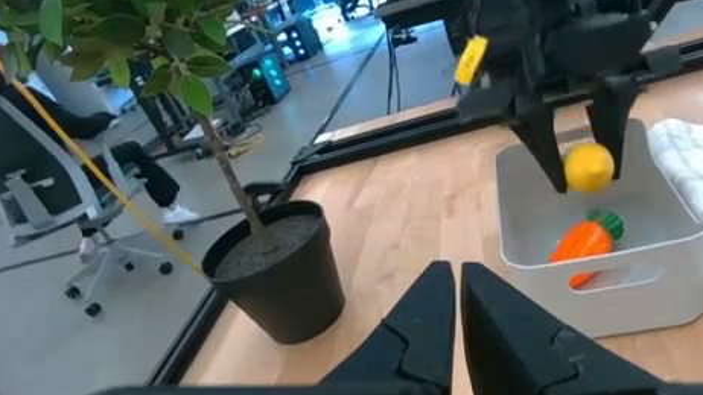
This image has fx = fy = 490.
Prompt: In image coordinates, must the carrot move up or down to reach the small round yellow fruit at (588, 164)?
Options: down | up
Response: up

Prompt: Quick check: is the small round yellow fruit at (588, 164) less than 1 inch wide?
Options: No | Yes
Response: No

